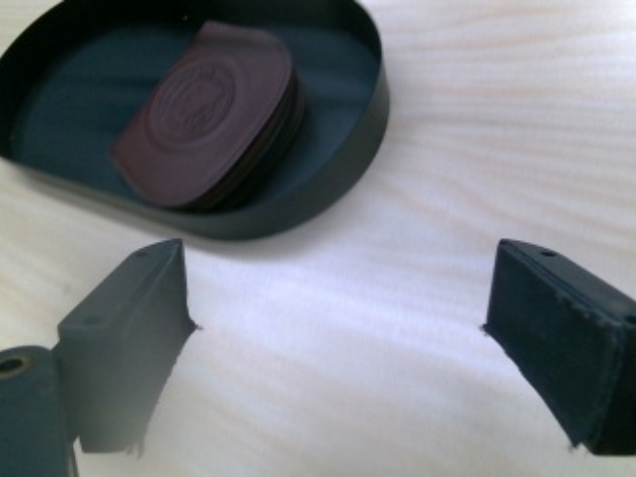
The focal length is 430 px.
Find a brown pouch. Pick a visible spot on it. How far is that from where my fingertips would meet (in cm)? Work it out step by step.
Where the fingertips would meet: pixel (333, 263), depth: about 11.2 cm
Brown pouch: pixel (199, 146), depth: about 21.4 cm
Forward = object depth - fingertip depth = 21.4 - 11.2 = 10.2 cm
Right of the fingertips: about -5.8 cm
Down from the fingertips: about -5.2 cm
Total distance = sqrt(forward^2 + right^2 + down^2) = sqrt(10.2^2 + (-5.8)^2 + (-5.2)^2) = 12.8 cm
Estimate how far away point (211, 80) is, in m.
0.227
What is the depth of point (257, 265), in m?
0.209
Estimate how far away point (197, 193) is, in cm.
20.5
